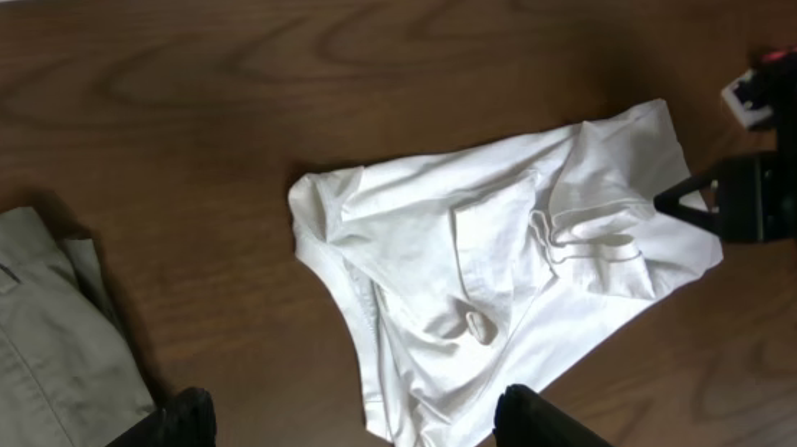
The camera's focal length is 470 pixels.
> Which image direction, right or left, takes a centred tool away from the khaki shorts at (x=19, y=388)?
right
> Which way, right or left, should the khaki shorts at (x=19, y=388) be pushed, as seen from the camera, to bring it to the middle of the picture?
right
